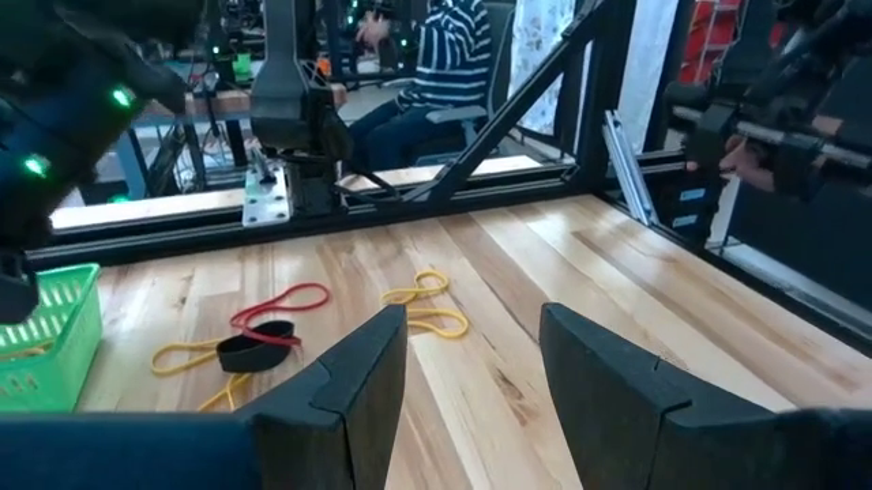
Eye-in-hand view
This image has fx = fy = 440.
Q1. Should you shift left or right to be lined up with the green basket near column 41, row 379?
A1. I'm going with left.

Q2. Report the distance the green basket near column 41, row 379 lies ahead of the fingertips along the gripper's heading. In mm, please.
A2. 120 mm or so.

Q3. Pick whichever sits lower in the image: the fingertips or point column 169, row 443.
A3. In the image, point column 169, row 443 appears lower than the fingertips.

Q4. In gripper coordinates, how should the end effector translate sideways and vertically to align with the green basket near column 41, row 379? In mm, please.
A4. Move the gripper 247 mm to the left and 106 mm down.

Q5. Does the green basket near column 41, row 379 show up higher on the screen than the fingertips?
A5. No.

